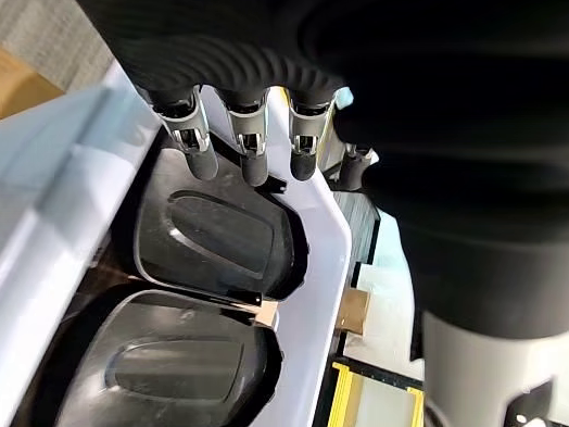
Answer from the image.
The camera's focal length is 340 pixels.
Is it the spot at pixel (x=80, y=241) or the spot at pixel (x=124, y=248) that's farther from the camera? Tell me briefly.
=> The spot at pixel (x=124, y=248), it's more distant.
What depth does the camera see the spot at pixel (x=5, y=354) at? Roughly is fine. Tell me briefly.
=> Roughly 144 millimeters.
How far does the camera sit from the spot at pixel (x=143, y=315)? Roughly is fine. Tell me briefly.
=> Maybe 279 millimeters.
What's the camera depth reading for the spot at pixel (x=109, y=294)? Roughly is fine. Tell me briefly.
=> It's roughly 259 millimeters from the lens.
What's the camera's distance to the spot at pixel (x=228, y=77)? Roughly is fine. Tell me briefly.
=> Its depth is about 89 millimeters.
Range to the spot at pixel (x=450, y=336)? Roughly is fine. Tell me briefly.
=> It's 64 millimeters away.
